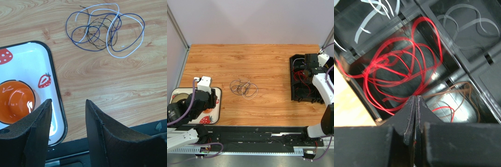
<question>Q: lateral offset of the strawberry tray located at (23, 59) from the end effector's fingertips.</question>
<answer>Taken left-right from the claw, the strawberry tray located at (23, 59) is located 12.0 cm to the left.</answer>
